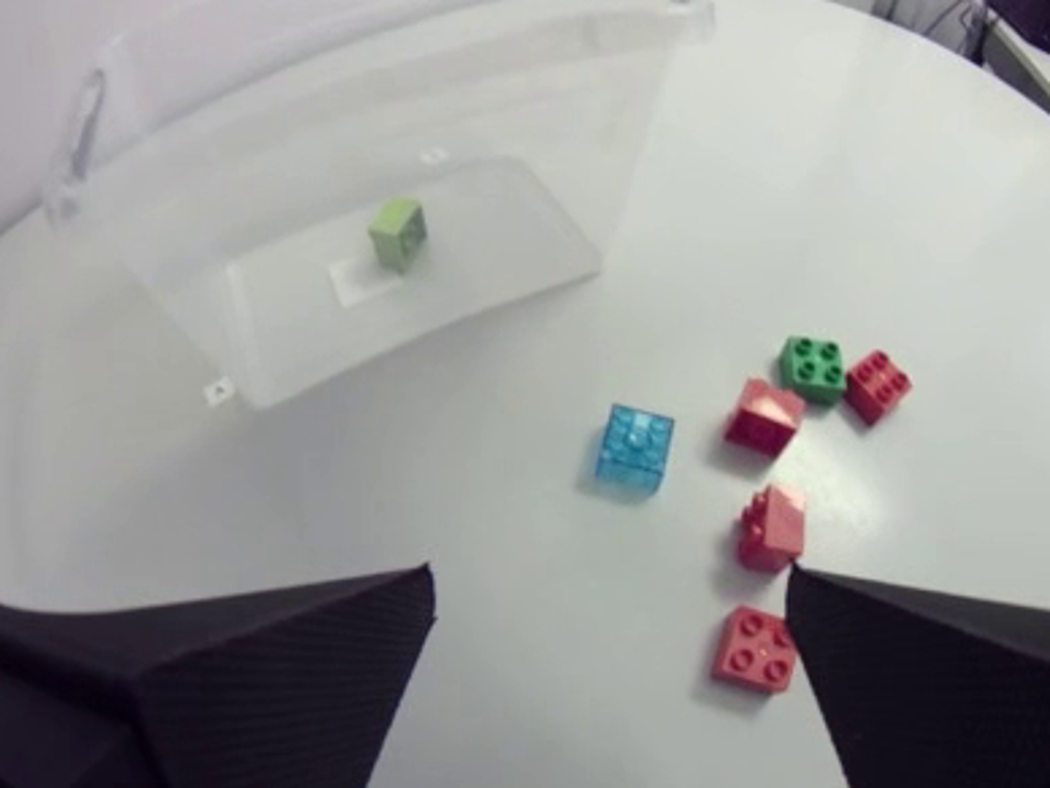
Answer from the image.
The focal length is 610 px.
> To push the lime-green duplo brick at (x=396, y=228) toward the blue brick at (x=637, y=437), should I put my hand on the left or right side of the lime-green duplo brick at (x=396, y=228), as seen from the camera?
left
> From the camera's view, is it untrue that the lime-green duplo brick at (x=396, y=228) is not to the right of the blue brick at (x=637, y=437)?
no
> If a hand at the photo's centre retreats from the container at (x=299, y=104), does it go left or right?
right
